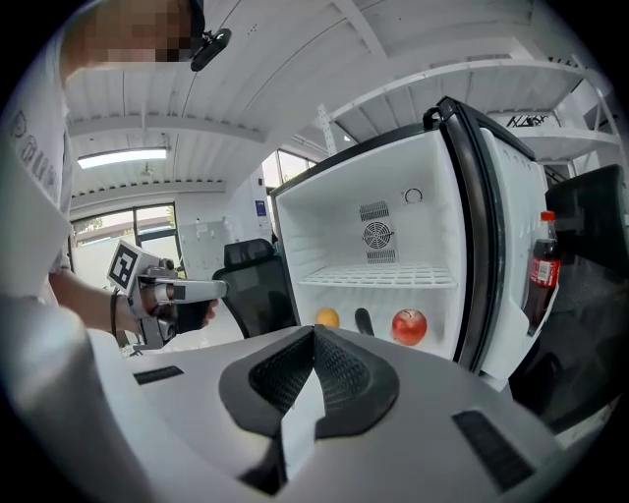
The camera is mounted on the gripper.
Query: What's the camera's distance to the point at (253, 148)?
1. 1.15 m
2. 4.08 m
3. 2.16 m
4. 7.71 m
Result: 3
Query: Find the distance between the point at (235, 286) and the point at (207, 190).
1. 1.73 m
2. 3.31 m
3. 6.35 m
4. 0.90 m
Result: 2
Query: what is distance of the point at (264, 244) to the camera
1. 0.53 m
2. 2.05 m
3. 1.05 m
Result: 3
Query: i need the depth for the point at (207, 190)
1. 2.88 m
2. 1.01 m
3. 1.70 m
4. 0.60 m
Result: 1
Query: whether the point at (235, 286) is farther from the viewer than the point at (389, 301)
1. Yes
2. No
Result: 1
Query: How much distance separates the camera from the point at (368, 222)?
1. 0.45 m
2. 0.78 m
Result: 1
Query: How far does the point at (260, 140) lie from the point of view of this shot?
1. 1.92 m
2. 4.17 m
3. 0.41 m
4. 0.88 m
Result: 1
